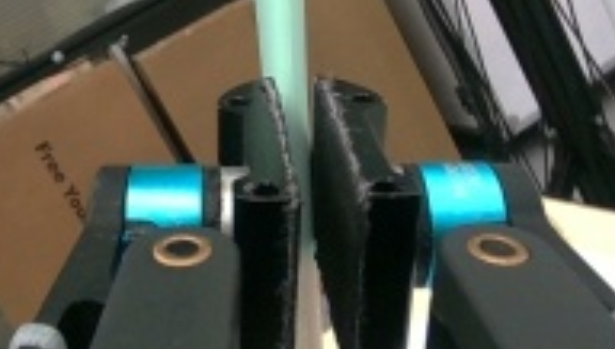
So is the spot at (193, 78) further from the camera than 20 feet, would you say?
Nope
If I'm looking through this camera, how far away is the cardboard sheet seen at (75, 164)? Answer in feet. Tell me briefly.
6.2 feet.
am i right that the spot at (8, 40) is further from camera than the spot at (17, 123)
Yep
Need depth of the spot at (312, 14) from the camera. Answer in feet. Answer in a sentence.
The depth is 6.9 feet.
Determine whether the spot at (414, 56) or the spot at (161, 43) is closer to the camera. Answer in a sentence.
That's the spot at (161, 43).
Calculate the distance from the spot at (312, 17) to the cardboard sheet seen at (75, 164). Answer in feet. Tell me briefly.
2.7 feet or so.
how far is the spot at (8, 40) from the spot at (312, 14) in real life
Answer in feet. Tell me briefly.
Best guess: 4.3 feet.
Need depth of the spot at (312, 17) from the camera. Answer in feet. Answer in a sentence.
It's 6.9 feet away.
